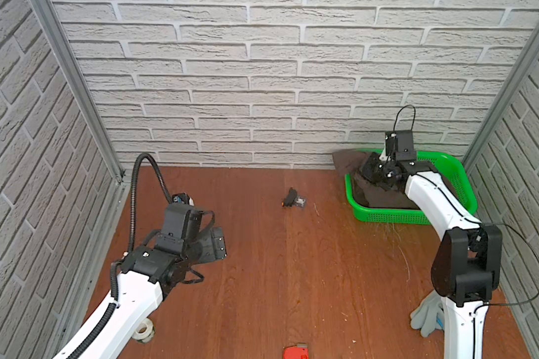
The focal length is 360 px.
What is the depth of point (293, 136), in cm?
117.4
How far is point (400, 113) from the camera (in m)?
0.84
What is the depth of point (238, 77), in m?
1.02
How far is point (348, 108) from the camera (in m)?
1.09
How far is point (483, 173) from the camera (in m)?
1.18
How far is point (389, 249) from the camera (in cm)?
105.7
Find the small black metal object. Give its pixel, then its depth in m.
(292, 199), 1.147 m
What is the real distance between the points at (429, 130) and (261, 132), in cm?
54.4
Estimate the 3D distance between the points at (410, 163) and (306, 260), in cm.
40.3
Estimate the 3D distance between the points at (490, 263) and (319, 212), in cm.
58.7
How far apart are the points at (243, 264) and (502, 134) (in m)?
0.87
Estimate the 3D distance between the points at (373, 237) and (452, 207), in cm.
43.6
